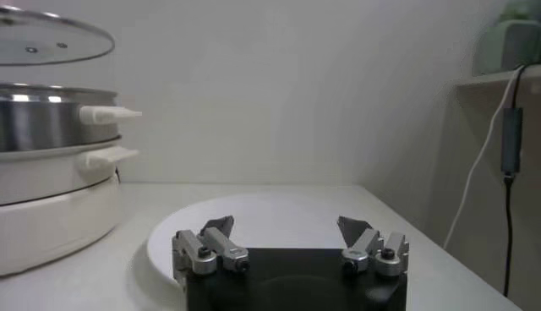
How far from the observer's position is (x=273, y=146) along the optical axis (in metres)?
0.716

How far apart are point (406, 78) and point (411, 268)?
50.4 cm

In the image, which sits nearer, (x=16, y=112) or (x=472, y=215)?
(x=16, y=112)

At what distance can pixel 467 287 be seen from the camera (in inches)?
12.79

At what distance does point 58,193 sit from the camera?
1.137 feet

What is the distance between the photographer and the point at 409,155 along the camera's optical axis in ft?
2.416

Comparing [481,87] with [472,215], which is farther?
[472,215]

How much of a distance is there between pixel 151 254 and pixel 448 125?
751 mm

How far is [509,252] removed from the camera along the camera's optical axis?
541 mm

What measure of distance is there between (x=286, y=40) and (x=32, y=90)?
0.513 metres

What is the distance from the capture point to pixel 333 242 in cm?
42.6

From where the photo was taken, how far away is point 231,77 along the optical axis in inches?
26.77

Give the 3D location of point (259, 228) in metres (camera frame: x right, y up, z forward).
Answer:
(-0.024, -0.121, 0.466)

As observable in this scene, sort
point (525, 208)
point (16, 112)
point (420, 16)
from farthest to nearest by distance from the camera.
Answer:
point (420, 16)
point (525, 208)
point (16, 112)

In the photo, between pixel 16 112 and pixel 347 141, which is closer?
pixel 16 112

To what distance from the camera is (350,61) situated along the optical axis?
2.239 ft

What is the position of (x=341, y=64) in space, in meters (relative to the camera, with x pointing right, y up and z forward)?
(0.169, 0.228, 0.683)

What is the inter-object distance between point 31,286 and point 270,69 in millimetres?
580

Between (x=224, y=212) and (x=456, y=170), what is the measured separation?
64.0 cm

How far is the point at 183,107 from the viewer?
0.691 m

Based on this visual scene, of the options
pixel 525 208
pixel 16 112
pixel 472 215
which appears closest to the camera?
pixel 16 112

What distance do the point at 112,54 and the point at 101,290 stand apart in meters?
0.566

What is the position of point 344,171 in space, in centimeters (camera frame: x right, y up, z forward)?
(18.8, -3.8, 73.7)
